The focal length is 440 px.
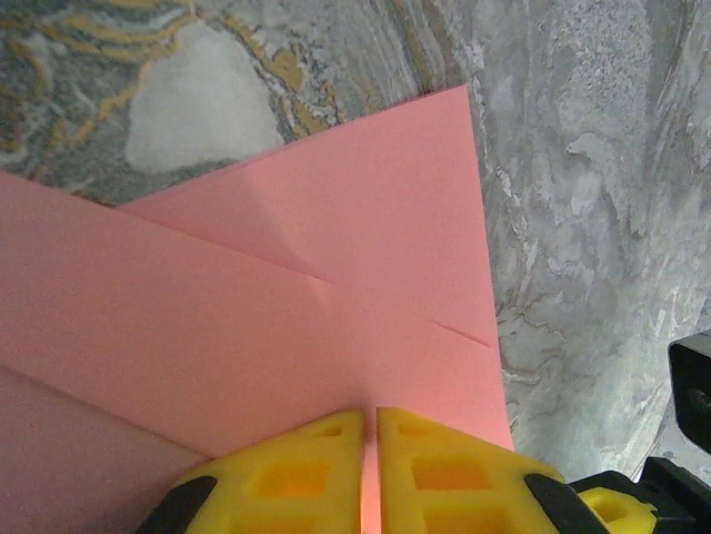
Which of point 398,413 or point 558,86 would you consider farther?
point 558,86

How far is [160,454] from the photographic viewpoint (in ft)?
0.20

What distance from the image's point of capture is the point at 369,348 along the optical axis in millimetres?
87

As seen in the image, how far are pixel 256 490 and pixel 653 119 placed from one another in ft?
0.66

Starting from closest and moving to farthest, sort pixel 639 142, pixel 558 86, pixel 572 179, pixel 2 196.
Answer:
pixel 2 196 < pixel 558 86 < pixel 572 179 < pixel 639 142

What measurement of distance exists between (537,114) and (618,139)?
2.59 inches

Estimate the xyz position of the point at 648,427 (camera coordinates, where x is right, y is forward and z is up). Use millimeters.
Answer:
(305, 458, -170)

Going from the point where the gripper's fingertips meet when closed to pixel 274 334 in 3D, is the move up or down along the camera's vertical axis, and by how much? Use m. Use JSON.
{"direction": "up", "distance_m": 0.024}

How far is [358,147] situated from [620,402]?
31.7cm

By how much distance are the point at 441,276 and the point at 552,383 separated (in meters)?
0.11

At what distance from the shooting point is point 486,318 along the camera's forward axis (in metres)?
0.12

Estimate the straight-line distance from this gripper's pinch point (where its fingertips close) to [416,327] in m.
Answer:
0.03

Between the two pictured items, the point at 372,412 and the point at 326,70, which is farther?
the point at 372,412

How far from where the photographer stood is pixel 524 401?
0.537 feet

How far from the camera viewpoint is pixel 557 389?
0.19 metres

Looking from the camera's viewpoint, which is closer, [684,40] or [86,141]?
[86,141]

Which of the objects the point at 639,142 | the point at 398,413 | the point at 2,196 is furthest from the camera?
the point at 639,142

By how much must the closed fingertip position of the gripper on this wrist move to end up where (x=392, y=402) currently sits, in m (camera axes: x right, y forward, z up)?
(0.006, 0.004, 0.005)

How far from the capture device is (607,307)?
208mm

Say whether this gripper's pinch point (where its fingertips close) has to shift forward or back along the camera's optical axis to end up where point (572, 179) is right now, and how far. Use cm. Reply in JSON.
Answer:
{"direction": "forward", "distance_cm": 4.4}

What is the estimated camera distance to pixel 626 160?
16.7 centimetres

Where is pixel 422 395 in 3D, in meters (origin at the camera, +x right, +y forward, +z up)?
(0.015, 0.106, -0.031)

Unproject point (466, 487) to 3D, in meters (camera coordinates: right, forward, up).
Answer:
(0.017, 0.071, -0.036)

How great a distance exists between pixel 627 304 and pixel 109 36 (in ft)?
0.85

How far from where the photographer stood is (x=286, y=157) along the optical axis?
63 millimetres

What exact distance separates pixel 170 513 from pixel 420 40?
0.08 meters

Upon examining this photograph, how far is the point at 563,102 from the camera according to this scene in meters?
0.12
